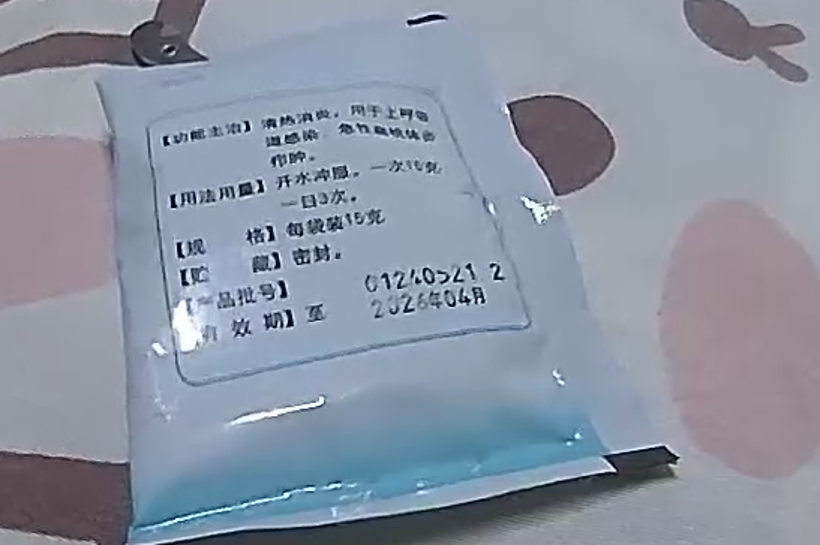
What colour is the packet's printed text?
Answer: Dark grey or black
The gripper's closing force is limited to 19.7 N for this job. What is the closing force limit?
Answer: The closing force limit is 19.7 N.
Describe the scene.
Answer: A sealed, shiny packet with Chinese text printed on it lies on a pale patterned cloth. The cloth has pink and brown shapes, and small dark parts show at the packet's top left and bottom right corners.
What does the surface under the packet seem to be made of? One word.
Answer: Fabric
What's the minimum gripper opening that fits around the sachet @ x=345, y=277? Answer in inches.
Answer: My estimate is 2.6 inches.
